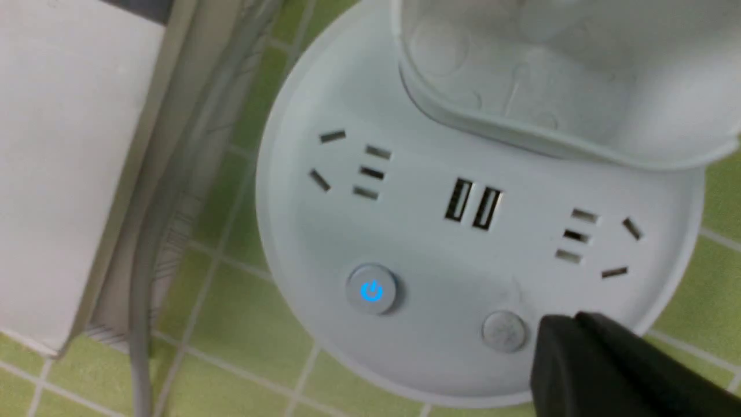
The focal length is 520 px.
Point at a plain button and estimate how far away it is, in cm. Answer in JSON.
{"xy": [503, 331], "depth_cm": 16.0}
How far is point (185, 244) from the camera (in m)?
0.194
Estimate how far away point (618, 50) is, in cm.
14.6
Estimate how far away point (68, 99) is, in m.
0.149
